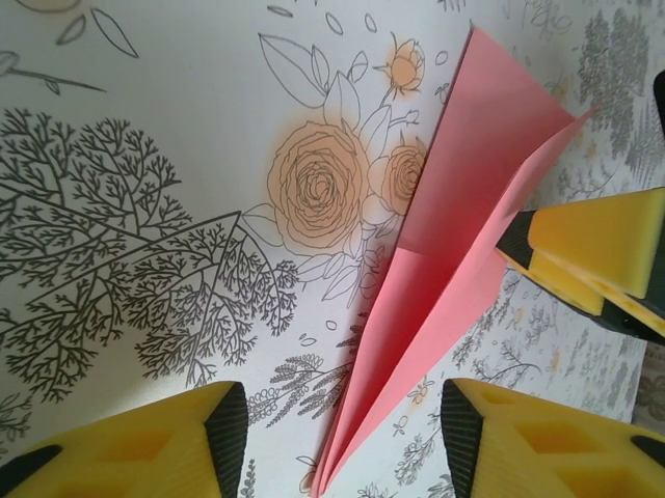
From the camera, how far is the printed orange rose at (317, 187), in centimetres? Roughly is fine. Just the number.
12
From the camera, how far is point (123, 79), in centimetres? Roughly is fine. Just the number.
8
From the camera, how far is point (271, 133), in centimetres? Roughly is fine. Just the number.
11
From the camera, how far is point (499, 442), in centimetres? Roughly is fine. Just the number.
6
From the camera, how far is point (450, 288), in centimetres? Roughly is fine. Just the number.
17
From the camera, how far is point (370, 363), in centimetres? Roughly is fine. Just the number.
15
